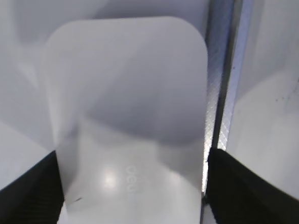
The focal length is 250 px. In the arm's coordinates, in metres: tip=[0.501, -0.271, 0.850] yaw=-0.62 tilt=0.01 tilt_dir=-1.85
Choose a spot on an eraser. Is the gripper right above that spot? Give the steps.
Eraser: pixel (126, 101)
Spot straight below the gripper: (135, 164)
Gap right in the picture ≈ -0.004 m
Gap up in the picture ≈ 0.037 m
Picture right, in the arm's axes = (cos(yaw), sin(yaw)) = (cos(-0.62), sin(-0.62)) = (0.814, -0.581)
Picture up, in the arm's axes = (-sin(yaw), cos(yaw)) = (0.581, 0.814)
Move = gap right · picture right + gap up · picture up = -0.004 · (0.814, -0.581) + 0.037 · (0.581, 0.814) = (0.018, 0.032) m
New position = tip + move = (0.501, -0.271) + (0.018, 0.032) = (0.519, -0.239) m
Distance to move = √(0.018² + 0.032²) = 0.037 m
Lined up (within 0.02 m)? 0.037 ≥ 0.02, so no
